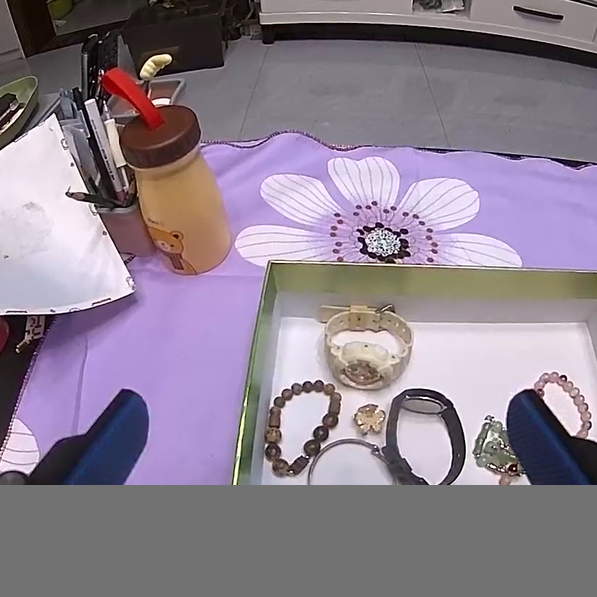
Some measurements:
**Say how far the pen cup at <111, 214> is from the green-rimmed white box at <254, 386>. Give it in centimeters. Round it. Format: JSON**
{"result_cm": 21}

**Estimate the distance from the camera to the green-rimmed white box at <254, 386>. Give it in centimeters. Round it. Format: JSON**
{"result_cm": 26}

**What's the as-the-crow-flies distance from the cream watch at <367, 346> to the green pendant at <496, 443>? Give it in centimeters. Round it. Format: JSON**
{"result_cm": 12}

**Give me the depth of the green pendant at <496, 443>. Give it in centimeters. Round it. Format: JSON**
{"result_cm": 27}

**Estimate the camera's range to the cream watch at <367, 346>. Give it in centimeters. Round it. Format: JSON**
{"result_cm": 29}

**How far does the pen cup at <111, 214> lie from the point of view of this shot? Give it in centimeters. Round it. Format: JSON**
{"result_cm": 36}

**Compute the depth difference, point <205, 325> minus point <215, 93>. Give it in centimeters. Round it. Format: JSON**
{"result_cm": -113}

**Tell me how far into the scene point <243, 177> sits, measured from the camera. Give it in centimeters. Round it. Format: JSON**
{"result_cm": 47}

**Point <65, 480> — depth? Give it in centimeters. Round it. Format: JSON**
{"result_cm": 7}

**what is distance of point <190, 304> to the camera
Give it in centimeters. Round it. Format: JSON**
{"result_cm": 37}

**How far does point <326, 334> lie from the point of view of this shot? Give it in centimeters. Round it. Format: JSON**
{"result_cm": 31}

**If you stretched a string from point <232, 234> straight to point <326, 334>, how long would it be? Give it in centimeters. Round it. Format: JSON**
{"result_cm": 16}

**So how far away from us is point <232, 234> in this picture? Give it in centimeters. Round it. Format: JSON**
{"result_cm": 42}

